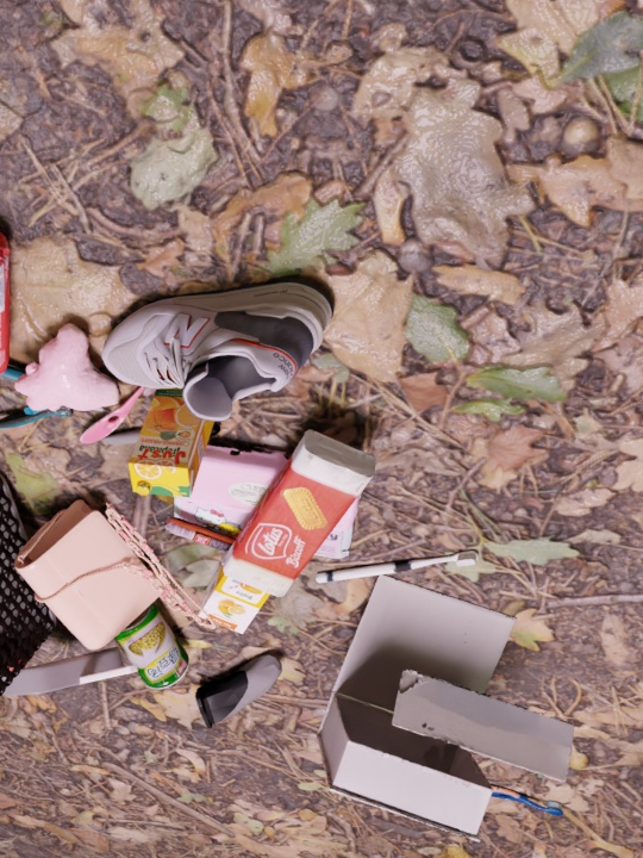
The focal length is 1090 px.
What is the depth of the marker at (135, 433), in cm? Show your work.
Edge pixels: (104, 439), (217, 432)
Physical span across the view ≈ 12.1 cm
Apparent span = √((217 − 104)² + (439 − 432)²) = 113 px
Distance from the camera = focal length × physical span ÷ apparent span = 1090 × 12.1 ÷ 113 = 116.7 cm
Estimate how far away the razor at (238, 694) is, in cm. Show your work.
Edge pixels: (197, 704), (281, 655)
Physical span across the view ≈ 12.6 cm
Apparent span = √((281 − 197)² + (704 − 655)²) = 97 px
Distance from the camera = focal length × physical span ÷ apparent span = 1090 × 12.6 ÷ 97 = 141.6 cm
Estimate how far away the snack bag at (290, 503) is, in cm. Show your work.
Edge pixels: (345, 444), (252, 587)
Physical span across the view ≈ 17.5 cm
Apparent span = √((345 − 252)² + (587 − 444)²) = 171 px
Distance from the camera = focal length × physical span ÷ apparent span = 1090 × 17.5 ÷ 171 = 111.5 cm
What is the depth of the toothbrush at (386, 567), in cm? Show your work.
Edge pixels: (315, 577), (478, 556)
Physical span across the view ≈ 18.2 cm
Apparent span = √((478 − 315)² + (577 − 556)²) = 164 px
Distance from the camera = focal length × physical span ÷ apparent span = 1090 × 18.2 ÷ 164 = 121.0 cm
